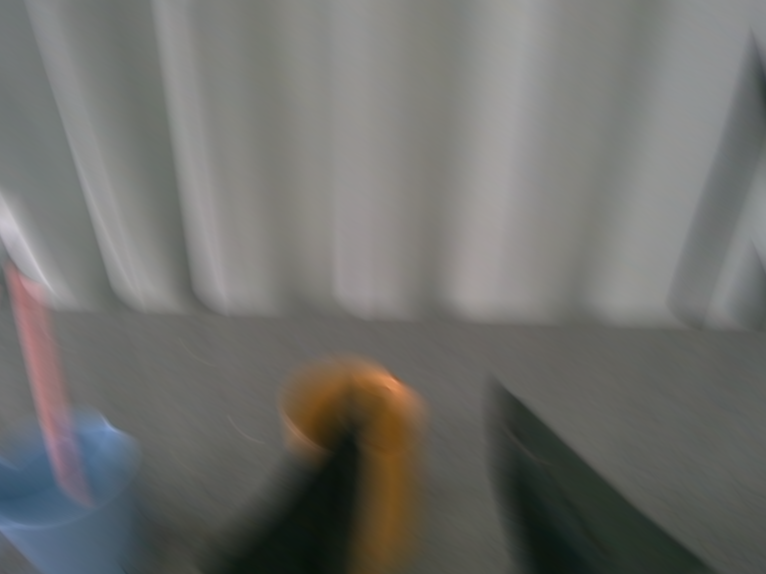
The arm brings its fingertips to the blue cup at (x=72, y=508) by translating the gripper 19.5 centimeters to the left, 18.4 centimeters down and 10.3 centimeters forward.
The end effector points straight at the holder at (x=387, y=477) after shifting 0.6 centimeters to the left and 18.1 centimeters down.
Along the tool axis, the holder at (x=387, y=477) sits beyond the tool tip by 12.5 centimeters.
